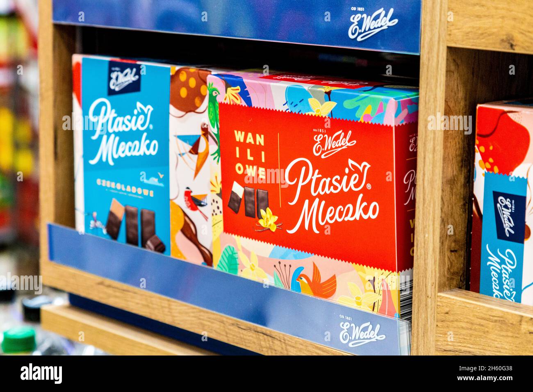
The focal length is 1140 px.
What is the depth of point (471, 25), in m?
0.881
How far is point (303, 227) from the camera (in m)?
1.013
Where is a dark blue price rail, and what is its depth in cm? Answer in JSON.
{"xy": [232, 296], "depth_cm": 107.7}
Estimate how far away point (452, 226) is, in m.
0.931
